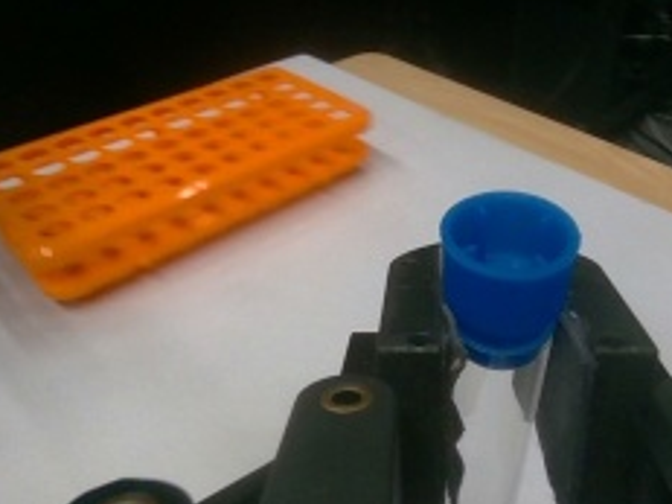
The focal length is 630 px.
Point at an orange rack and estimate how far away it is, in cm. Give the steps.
Position in the image: (100, 199)
Edge pixels: (3, 237), (368, 116)
Apparent span = sqrt((368 - 3)**2 + (237 - 116)**2) = 385 px
Actual span ~ 23.7 cm
Distance = focal length * actual span / apparent span = 630 * 23.7 / 385 = 38.8 cm
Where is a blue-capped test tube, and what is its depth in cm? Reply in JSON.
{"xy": [510, 237], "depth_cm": 8.1}
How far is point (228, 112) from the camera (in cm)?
45.2
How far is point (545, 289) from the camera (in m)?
0.07
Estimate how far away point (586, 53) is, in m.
1.53
